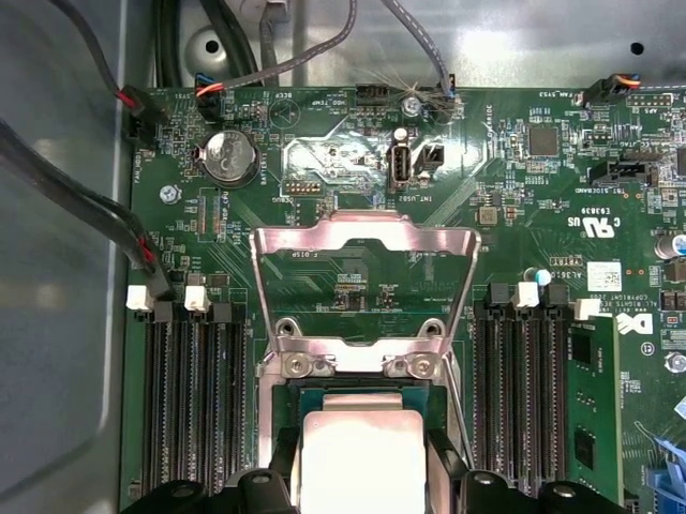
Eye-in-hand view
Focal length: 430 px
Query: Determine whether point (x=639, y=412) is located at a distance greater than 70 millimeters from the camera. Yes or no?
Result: yes
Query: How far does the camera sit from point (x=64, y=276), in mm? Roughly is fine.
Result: 132 millimeters
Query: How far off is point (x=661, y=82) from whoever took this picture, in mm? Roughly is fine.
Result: 181 millimeters
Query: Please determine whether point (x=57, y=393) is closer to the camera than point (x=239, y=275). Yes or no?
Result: yes
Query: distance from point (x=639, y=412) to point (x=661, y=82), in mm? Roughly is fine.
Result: 139 millimeters
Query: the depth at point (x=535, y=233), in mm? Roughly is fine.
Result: 164 millimeters
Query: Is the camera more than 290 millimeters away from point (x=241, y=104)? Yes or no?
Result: no
